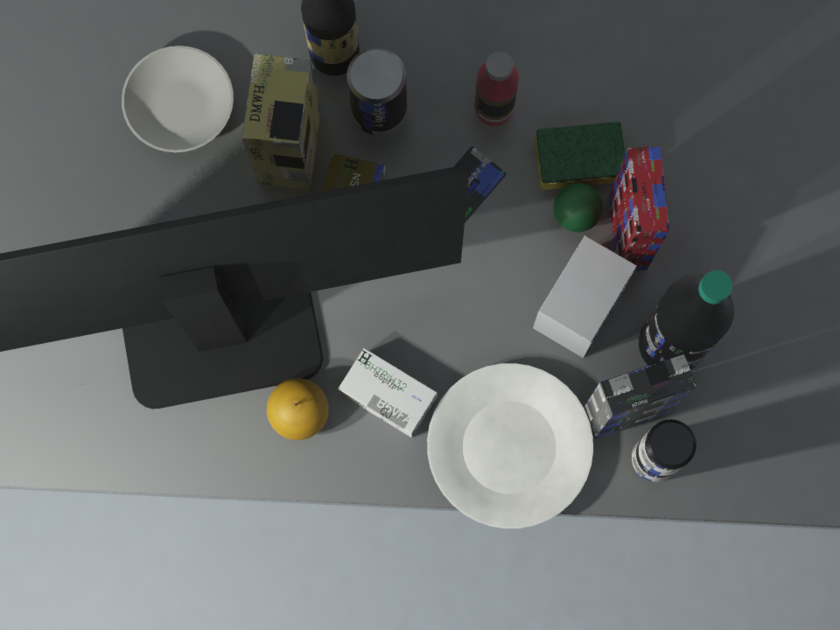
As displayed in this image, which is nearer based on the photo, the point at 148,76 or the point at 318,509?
the point at 148,76

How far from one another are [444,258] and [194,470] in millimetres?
376

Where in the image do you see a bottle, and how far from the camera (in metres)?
(496,89), 1.842 metres

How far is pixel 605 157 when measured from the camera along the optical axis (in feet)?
6.262

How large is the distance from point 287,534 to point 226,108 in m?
0.989

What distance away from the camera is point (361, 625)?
268.9 centimetres

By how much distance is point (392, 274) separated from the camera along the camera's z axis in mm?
1819

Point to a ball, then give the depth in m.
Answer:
(577, 207), 1.874 m

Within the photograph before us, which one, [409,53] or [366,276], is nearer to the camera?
[366,276]

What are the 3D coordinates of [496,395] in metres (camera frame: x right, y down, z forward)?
(0.087, 0.091, 1.880)

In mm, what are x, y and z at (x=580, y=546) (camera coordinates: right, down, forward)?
(264, 380, 2714)

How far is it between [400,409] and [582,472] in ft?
0.708

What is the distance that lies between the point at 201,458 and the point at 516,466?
35.7 cm

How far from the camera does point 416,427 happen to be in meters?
1.853

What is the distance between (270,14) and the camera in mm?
1982

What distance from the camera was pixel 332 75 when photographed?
6.451 feet

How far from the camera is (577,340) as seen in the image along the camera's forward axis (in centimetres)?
183.3

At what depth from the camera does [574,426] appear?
6.118ft
